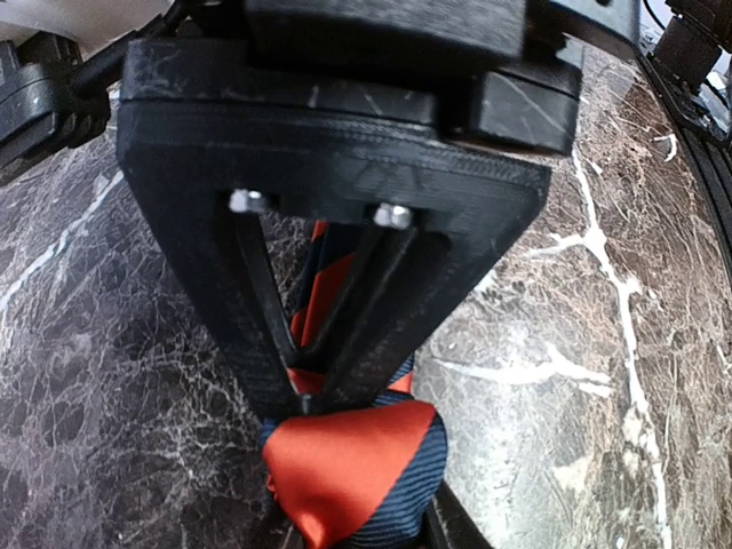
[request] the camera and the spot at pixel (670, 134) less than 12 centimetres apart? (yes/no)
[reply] No.
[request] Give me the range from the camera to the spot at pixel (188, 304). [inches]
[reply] The spot at pixel (188, 304) sits about 4.9 inches away.
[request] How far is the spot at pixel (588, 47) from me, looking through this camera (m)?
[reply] Its depth is about 0.282 metres.
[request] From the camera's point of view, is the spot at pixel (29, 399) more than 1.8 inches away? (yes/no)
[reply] Yes.
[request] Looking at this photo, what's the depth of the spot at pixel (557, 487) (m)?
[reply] Its depth is about 0.105 metres.
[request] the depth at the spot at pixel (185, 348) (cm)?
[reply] Somewhere near 11.8 centimetres.
